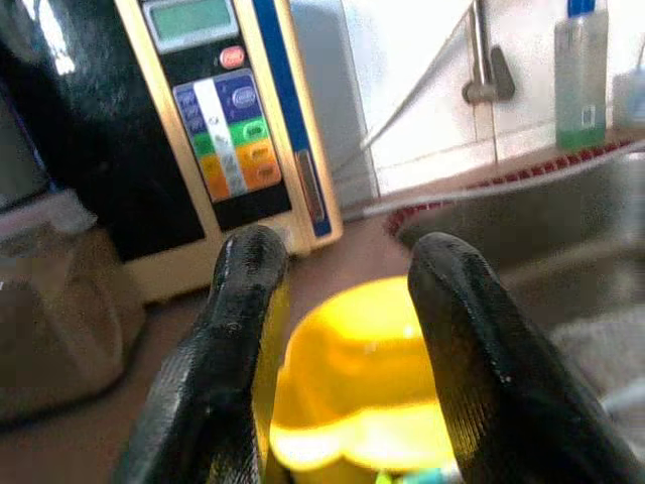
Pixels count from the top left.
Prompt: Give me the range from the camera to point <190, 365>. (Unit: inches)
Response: I'd say 2.3 inches.

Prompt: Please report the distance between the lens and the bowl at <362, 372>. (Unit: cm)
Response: Approximately 23.7 centimeters.

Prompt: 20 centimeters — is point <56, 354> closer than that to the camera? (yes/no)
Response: no

